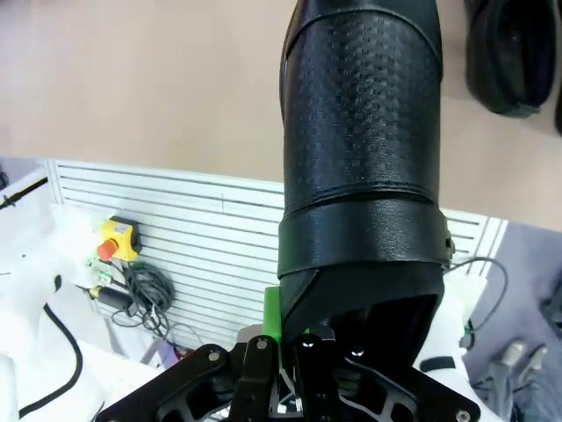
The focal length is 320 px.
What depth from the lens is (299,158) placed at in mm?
115

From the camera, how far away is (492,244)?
508 millimetres

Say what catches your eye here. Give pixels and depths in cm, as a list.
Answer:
- shoe (359, 133): 10.4 cm

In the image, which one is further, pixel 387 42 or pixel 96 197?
pixel 96 197

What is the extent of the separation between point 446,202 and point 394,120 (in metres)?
0.302

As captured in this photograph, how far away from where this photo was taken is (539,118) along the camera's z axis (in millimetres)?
278

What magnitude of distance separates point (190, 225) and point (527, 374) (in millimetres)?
2224

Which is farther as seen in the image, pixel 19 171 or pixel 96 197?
pixel 19 171

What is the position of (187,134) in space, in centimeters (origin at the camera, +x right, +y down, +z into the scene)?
(-12.3, -10.8, 39.3)

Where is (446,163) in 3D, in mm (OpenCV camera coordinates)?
(192, -63, 338)

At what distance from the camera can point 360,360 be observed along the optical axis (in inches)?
3.71

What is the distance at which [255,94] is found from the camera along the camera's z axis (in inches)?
13.80

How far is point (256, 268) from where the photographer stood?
2.151 feet

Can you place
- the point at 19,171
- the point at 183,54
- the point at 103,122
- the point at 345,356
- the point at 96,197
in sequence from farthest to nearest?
the point at 19,171, the point at 96,197, the point at 103,122, the point at 183,54, the point at 345,356

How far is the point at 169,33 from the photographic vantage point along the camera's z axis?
33.1 cm

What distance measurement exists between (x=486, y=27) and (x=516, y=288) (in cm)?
169.7

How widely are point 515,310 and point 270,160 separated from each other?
5.967ft

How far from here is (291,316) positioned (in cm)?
10.8
